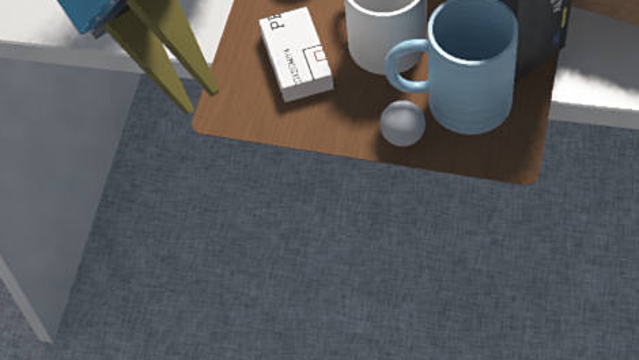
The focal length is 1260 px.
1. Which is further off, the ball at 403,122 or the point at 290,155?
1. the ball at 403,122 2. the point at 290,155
2
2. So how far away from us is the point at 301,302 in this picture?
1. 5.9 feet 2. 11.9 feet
1
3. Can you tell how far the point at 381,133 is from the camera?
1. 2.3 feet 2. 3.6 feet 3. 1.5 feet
2
